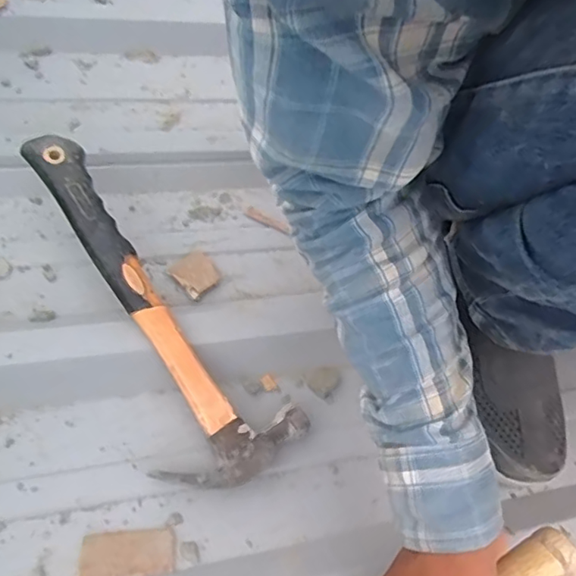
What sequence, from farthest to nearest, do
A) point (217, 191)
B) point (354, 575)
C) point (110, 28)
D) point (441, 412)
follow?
point (110, 28) > point (217, 191) > point (354, 575) > point (441, 412)

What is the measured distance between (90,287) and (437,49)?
36.6cm

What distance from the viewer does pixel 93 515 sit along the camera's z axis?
0.402 metres

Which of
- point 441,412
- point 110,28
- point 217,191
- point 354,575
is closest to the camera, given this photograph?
point 441,412

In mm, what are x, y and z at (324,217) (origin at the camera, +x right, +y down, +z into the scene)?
(23, -43, 334)

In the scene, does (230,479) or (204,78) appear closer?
(230,479)

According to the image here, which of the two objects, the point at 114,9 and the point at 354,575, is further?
the point at 114,9

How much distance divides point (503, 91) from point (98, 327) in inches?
13.57

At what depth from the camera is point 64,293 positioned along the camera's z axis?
0.486 metres

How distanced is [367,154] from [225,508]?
0.296 metres

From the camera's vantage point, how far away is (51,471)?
41.1 centimetres

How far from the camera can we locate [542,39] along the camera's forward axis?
0.716ft

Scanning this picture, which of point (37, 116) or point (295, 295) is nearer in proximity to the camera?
point (295, 295)

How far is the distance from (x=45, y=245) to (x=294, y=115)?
34.6cm

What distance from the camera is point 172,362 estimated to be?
17.03 inches

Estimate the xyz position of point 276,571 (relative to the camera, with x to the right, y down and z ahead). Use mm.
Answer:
(-8, 204, 389)

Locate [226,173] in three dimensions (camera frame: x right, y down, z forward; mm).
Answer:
(-66, -124, 586)

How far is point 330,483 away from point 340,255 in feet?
0.684

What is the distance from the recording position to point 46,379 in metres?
0.428

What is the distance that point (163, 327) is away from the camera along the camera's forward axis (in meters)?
0.435

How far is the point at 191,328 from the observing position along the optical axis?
0.456 metres

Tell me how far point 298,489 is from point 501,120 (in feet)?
1.055

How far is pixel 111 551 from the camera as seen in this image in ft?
1.277
